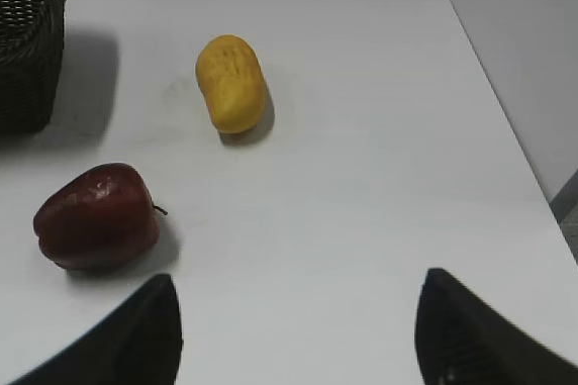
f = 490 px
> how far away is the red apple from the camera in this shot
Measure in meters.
0.352 metres
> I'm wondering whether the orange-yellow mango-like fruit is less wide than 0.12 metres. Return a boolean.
True
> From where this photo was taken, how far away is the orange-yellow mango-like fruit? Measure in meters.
0.468 metres
